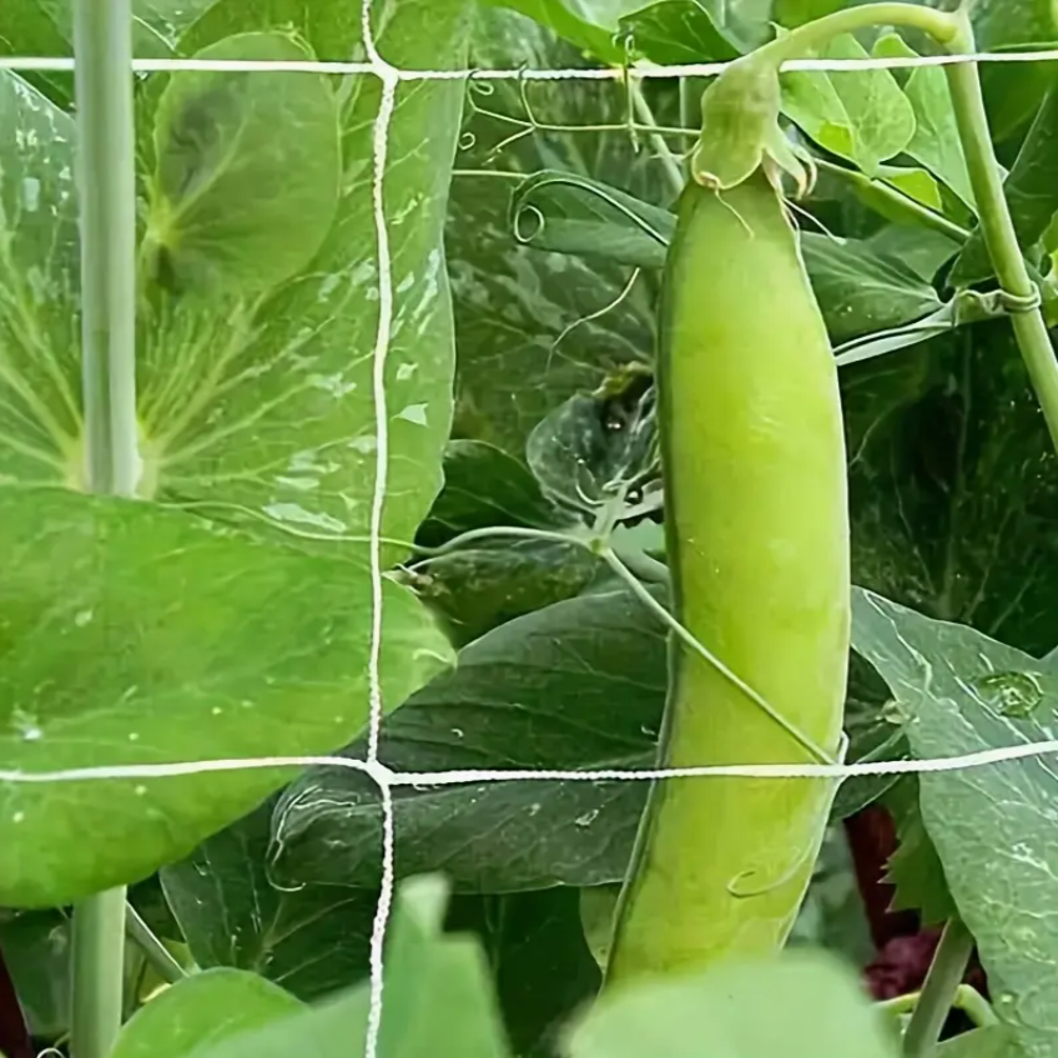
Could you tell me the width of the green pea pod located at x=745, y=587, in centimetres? 1.5 centimeters
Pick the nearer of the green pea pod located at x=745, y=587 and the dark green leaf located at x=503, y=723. the green pea pod
